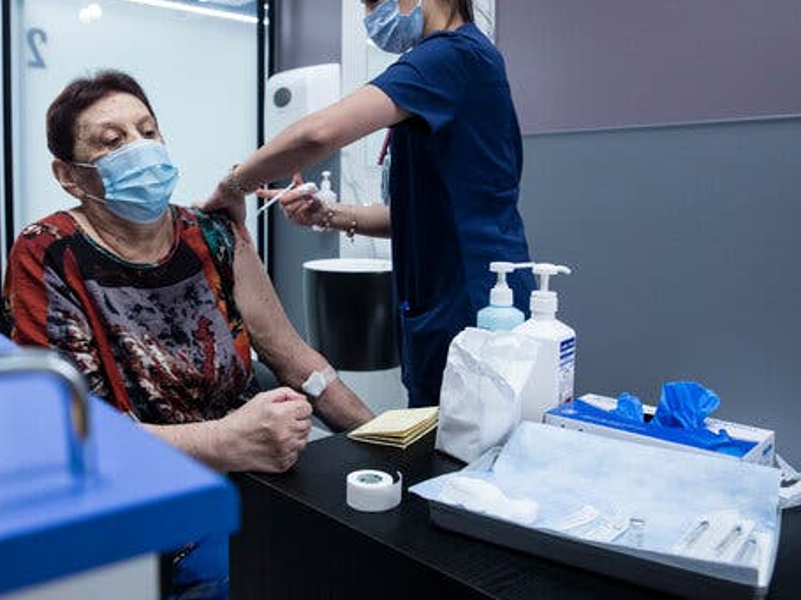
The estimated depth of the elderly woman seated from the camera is 1.30 m.
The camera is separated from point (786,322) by 1.53 m.
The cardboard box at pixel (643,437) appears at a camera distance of 0.99 m.
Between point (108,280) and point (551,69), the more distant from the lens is point (551,69).
